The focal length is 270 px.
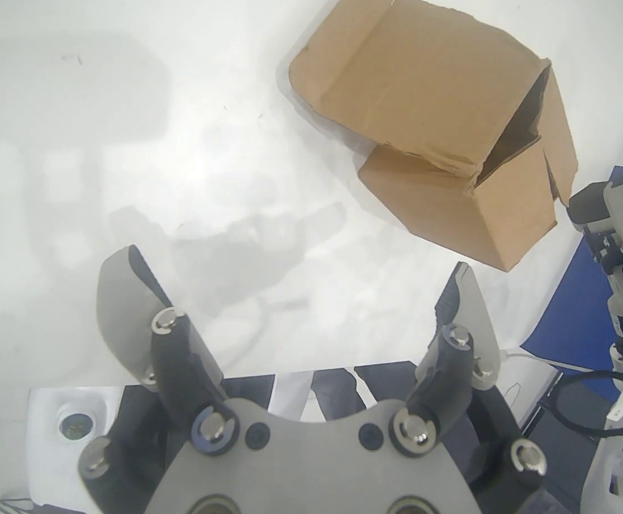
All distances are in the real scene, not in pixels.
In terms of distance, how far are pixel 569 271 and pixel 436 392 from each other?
1.869 ft

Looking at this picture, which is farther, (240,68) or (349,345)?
(349,345)

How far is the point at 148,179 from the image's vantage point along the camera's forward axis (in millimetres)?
126

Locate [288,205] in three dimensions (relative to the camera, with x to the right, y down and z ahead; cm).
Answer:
(-1.4, -3.2, 16.3)

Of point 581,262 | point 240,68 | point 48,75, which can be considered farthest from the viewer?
point 581,262

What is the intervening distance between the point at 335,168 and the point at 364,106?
0.04 m

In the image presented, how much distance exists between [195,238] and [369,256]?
12.7cm

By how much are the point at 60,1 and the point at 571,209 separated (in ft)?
1.34

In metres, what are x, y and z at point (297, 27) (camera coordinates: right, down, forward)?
(-0.007, -0.119, 0.131)

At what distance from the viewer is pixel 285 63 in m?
0.14

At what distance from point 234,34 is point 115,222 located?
106 millimetres

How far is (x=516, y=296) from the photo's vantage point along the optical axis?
1.218 ft

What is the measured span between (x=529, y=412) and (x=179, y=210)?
509.5cm

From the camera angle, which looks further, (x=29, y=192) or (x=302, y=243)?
(x=302, y=243)

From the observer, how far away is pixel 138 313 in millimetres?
86

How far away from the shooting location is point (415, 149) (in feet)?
0.39

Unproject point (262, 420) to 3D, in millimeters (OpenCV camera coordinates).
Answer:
(-12, 40, 65)

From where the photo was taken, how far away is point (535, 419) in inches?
135.00

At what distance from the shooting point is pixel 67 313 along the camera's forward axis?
129 mm

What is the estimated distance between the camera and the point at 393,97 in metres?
0.12

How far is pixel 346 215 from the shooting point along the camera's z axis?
0.610 ft

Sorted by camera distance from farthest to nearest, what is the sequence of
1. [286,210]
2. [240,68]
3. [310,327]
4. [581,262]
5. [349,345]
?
[581,262] > [349,345] > [310,327] > [286,210] > [240,68]

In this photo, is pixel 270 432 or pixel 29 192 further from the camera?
pixel 29 192
